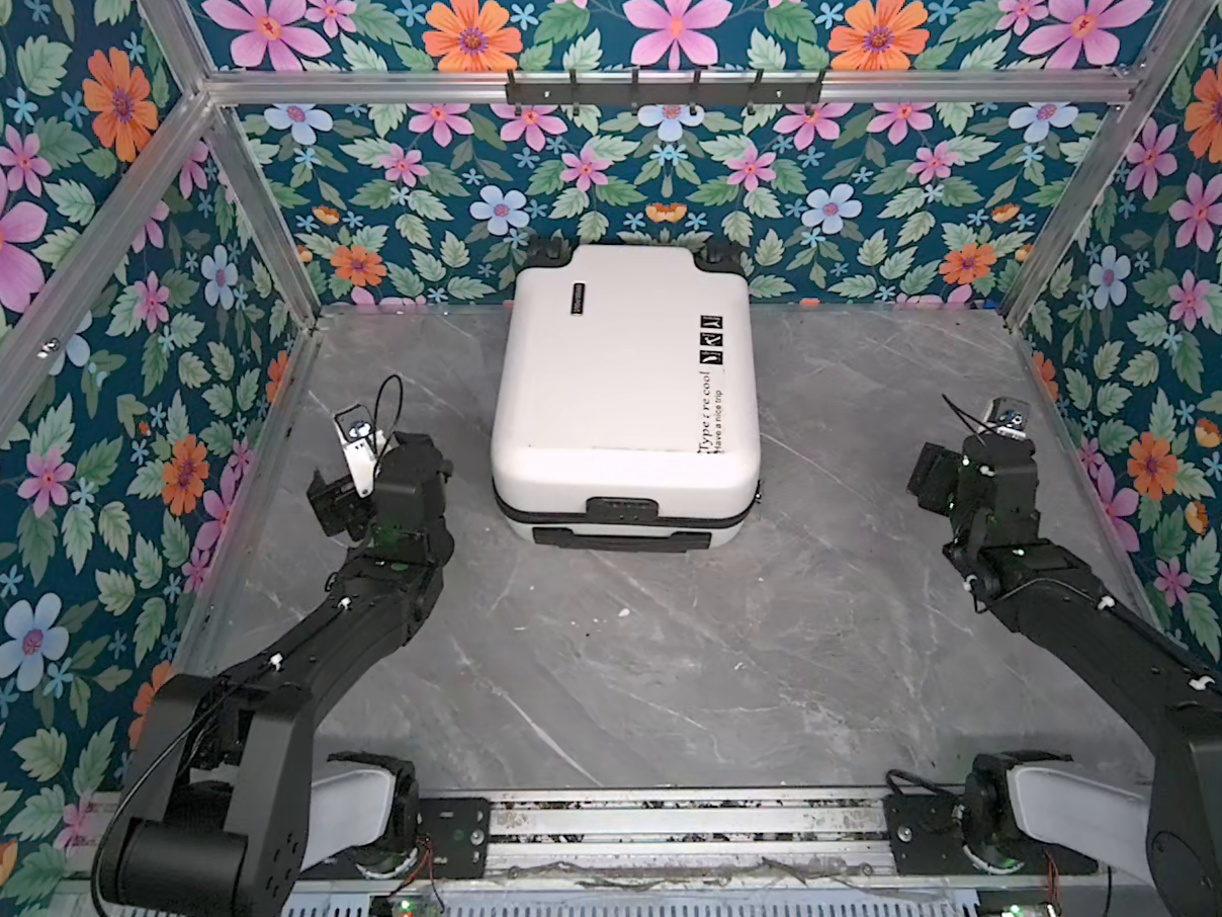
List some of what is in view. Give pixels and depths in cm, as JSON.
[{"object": "black hook rack", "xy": [572, 92], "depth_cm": 93.3}]
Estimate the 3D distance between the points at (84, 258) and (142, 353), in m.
0.17
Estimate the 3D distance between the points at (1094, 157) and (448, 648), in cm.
106.7
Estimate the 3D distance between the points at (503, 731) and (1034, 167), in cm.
102.8
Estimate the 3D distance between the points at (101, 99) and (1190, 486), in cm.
131.5
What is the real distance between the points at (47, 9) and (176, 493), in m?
0.55
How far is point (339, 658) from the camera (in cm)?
53.3
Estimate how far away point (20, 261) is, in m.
0.70
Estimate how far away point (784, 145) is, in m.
1.04
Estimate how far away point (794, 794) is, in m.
0.79
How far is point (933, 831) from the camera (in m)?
0.75
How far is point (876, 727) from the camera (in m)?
0.82
